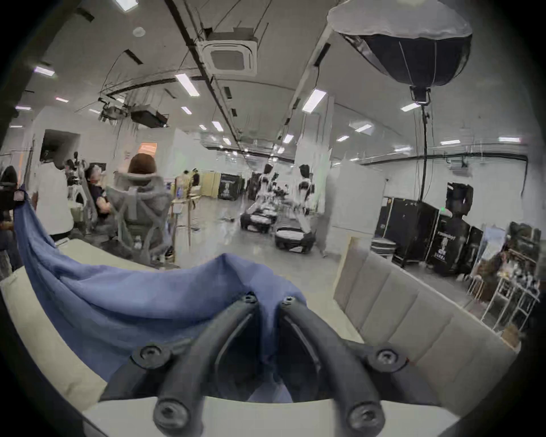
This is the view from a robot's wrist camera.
Query: Which one is less deep in the scene, the point at (x=215, y=117) or the point at (x=261, y=205)?
Result: The nearer one is the point at (x=261, y=205).
Query: I'd like the distance from the camera to the point at (x=265, y=149). Report lengths in metres.
Result: I'd estimate 7.37 m.
Query: Please determine how far apart the point at (x=343, y=190) and the point at (x=261, y=205) are. Report lengths in metres.
Result: Close to 1.89 m.
Query: In this picture, how far from the camera is the point at (x=343, y=190), in metres?
Result: Around 2.68 m.
